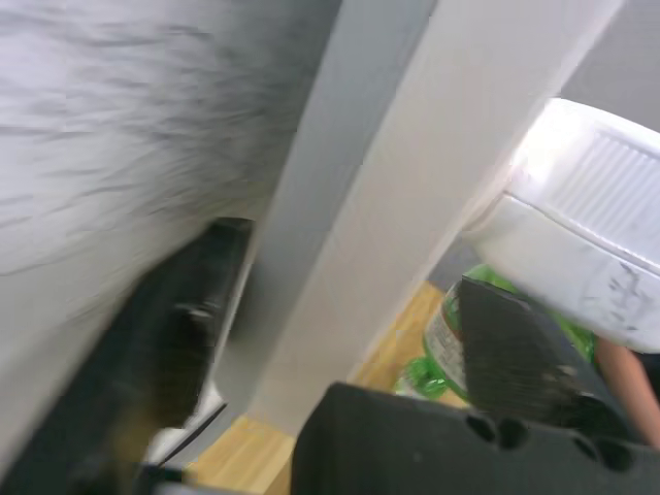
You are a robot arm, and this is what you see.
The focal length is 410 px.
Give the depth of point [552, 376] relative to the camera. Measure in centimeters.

I'd estimate 7.3 cm.

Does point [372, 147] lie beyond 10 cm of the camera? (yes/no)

no

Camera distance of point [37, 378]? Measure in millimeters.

Maybe 81 mm.

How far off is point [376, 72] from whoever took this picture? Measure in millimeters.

Looks like 67 mm.

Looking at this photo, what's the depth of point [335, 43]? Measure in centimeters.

Roughly 6.9 cm.

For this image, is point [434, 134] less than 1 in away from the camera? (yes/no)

no

